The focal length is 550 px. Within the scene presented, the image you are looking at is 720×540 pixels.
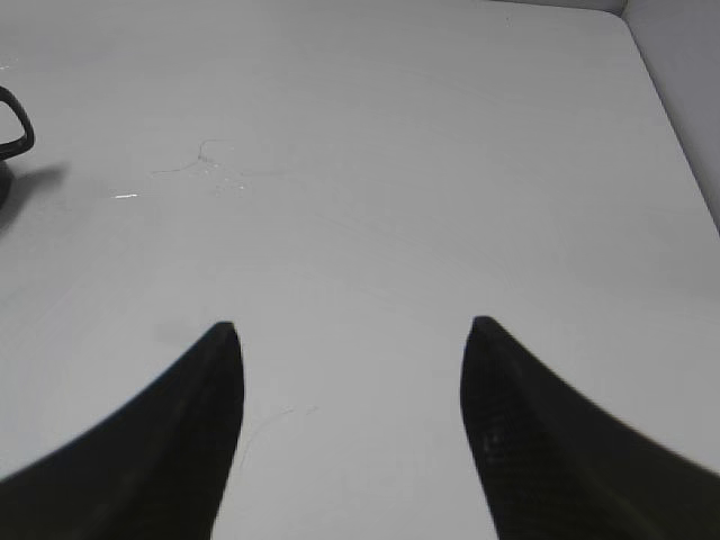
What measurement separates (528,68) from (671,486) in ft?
1.77

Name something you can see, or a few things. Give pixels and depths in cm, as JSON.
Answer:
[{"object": "black mug", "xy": [26, 143], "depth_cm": 40.0}]

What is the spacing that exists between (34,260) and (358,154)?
0.25 metres

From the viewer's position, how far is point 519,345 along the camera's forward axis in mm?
105

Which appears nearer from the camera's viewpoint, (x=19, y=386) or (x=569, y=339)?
(x=19, y=386)

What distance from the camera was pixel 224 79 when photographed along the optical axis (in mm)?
507

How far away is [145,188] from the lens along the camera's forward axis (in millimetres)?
419

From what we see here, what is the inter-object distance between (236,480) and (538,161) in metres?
0.34

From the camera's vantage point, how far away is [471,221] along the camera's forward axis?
1.378ft

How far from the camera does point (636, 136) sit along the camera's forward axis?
19.38 inches

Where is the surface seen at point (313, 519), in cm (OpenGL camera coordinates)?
(-2.5, -14.0, -28.8)

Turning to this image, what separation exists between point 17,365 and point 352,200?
24.3cm

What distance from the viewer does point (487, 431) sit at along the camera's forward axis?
0.342ft

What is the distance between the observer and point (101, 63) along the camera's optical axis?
1.673 ft

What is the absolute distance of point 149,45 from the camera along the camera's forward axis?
53.1 centimetres

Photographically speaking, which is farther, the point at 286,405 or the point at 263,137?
the point at 263,137

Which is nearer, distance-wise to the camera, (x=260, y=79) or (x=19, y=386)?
(x=19, y=386)

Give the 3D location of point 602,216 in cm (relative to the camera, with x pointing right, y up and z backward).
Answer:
(18.6, 2.6, -43.1)
